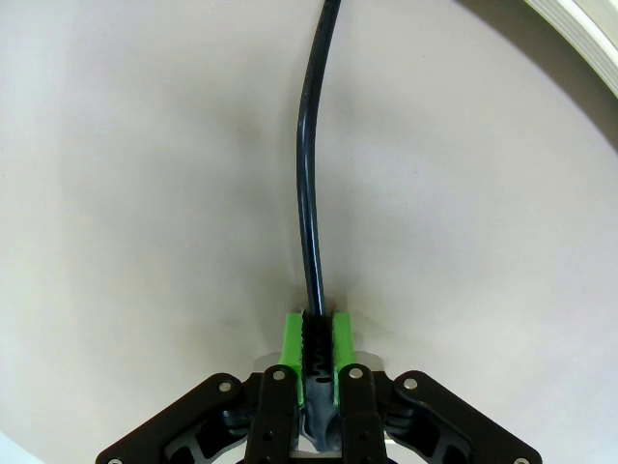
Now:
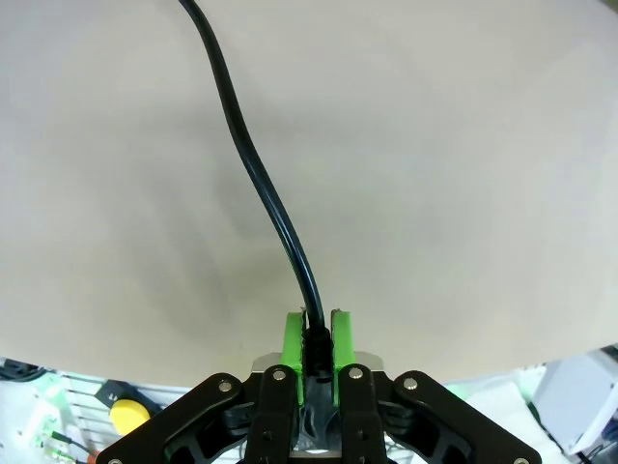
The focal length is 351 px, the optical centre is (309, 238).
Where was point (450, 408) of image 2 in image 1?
on the gripper
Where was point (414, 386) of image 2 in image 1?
on the gripper
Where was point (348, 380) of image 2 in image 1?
on the gripper
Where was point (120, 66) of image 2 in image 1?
[497, 375]
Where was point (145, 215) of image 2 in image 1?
out of view
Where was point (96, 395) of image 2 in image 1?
out of view
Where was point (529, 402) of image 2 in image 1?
out of view
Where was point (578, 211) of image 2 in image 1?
out of view
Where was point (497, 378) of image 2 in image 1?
out of view
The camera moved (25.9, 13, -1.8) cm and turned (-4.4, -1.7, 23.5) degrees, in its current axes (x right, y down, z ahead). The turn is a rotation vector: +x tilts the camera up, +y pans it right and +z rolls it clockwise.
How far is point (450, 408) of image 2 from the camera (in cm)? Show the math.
Match in image 1: it moves with the camera, so can't triangulate
Depth by eye: about 8.5 cm
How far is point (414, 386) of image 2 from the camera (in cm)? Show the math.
Match in image 1: it moves with the camera, so can't triangulate
Depth by eye: about 9.6 cm
